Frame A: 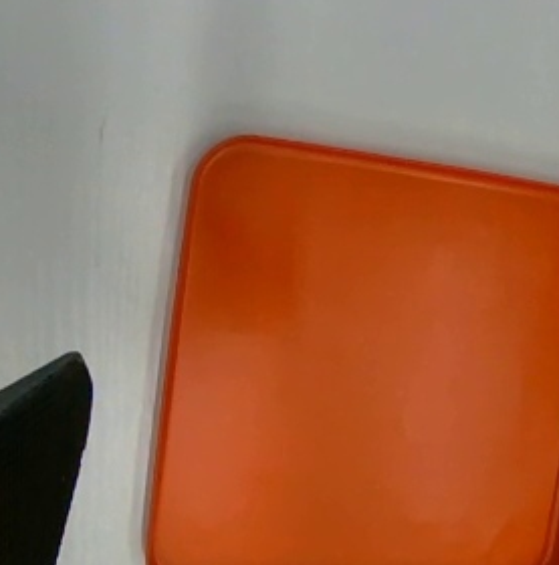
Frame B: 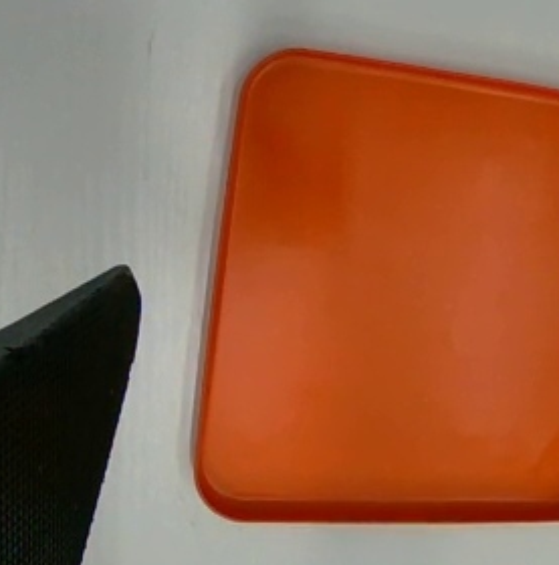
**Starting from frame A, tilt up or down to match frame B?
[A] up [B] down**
B

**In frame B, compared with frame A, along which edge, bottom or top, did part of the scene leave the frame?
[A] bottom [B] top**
B

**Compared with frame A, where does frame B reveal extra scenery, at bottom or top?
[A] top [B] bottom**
B

